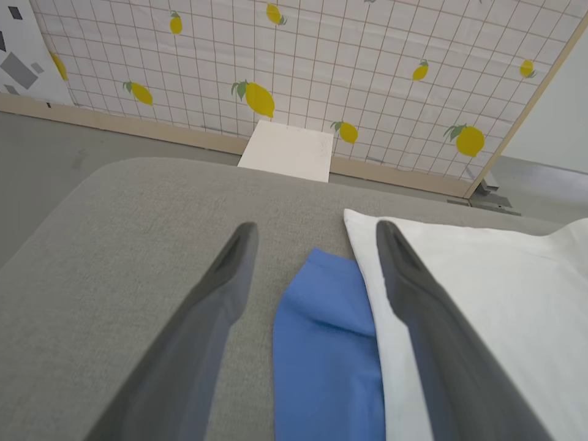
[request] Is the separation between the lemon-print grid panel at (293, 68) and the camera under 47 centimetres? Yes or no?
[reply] No
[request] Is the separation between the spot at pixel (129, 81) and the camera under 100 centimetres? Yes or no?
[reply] Yes
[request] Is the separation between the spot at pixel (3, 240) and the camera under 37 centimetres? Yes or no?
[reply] No
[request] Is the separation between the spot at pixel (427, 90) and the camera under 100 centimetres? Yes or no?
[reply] Yes
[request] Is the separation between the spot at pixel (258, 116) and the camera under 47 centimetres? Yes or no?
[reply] No
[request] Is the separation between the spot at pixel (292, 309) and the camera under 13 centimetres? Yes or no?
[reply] No
